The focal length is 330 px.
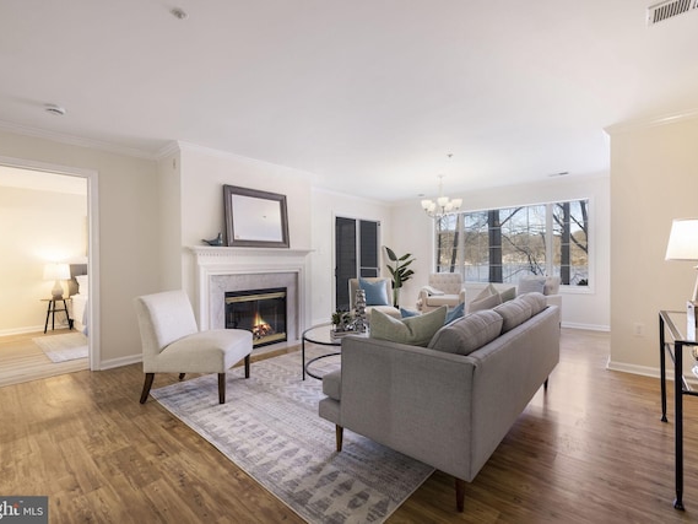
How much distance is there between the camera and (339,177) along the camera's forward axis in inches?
210

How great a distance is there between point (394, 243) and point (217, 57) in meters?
5.92

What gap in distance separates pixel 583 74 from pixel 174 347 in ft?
12.6

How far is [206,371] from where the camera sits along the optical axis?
2.75m

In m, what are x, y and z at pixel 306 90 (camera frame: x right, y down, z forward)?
(-0.33, -1.35, 2.60)

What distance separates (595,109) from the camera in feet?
9.67

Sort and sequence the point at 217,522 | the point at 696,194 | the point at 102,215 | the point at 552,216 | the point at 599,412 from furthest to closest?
the point at 552,216, the point at 102,215, the point at 696,194, the point at 599,412, the point at 217,522

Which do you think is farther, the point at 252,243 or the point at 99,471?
the point at 252,243

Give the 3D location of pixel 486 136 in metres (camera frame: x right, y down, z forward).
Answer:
(1.51, -1.38, 3.60)

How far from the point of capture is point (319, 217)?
6.15 metres

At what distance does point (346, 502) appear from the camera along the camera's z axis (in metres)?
1.62

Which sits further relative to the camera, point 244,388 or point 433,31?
point 244,388

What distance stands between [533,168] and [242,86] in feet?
13.9

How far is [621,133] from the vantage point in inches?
131

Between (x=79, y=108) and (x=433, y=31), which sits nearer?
(x=433, y=31)

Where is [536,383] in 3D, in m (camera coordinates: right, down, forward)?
(1.34, 0.86, 2.32)

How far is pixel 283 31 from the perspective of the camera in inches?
76.6

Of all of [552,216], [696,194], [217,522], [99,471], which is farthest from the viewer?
[552,216]

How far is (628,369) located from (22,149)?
6490mm

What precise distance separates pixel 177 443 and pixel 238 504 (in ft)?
2.68

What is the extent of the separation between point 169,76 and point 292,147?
163 cm

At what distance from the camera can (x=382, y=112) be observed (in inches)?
117

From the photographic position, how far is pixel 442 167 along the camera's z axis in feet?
15.6
